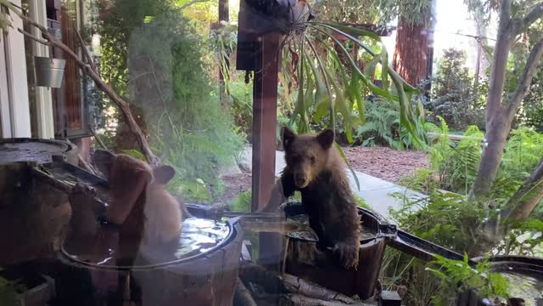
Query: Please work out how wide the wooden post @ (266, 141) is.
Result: Roughly 16 cm.
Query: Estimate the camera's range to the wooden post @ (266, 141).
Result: Roughly 418 cm.
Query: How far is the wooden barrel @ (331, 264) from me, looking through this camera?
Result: Roughly 345 cm.
